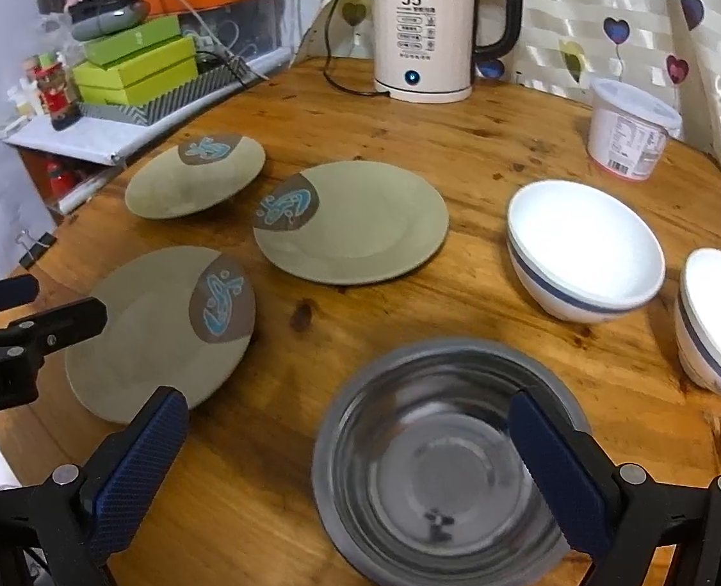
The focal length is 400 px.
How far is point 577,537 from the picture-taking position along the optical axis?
66 mm

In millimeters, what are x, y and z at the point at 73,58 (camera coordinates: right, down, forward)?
(-631, -512, 578)

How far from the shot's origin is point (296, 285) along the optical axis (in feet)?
0.910

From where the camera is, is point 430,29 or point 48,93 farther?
point 48,93

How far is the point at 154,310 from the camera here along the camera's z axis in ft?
0.861

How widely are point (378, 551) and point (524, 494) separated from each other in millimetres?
83

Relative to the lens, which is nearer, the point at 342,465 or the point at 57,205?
the point at 342,465

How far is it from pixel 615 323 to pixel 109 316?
1.232ft

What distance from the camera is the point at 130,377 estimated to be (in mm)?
224

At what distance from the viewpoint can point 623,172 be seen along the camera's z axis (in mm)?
358

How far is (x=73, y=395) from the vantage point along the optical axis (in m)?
0.217

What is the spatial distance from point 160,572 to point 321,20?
73.7 cm

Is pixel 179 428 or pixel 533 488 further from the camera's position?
pixel 533 488

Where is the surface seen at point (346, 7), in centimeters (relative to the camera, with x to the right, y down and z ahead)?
(-2.3, -54.9, 61.4)

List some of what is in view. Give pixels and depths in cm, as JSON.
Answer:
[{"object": "steel bowl", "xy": [448, 470], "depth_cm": 18.8}]

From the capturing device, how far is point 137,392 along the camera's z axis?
215 millimetres

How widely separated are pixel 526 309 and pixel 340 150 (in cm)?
25.7

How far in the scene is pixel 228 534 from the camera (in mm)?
168
